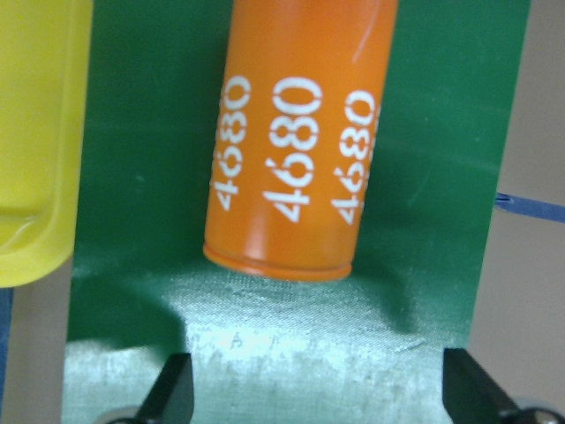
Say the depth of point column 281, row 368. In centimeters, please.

15.3 cm

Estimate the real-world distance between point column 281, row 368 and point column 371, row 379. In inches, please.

1.4 in

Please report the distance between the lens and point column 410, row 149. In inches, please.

5.9 in

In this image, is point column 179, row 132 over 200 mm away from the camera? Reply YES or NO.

NO

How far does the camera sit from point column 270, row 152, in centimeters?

11.1 cm

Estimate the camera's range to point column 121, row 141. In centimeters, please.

13.3 cm

